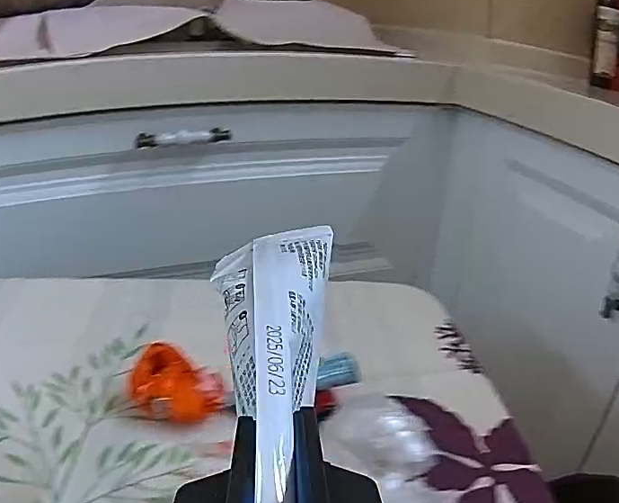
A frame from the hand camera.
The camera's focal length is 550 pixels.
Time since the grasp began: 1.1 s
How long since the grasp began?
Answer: 1.1 seconds
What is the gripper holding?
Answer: It is holding a slim white packet with dark printing.
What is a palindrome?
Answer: A palindrome is a word or phrase that reads the same forwards and backwards.
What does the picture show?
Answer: A gripper holds a white printed packet above a table with a leafy, floral cover, with kitchen drawers and a counter behind.
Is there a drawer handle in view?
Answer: Yes, there is.
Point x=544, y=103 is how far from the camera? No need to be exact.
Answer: 62 centimetres
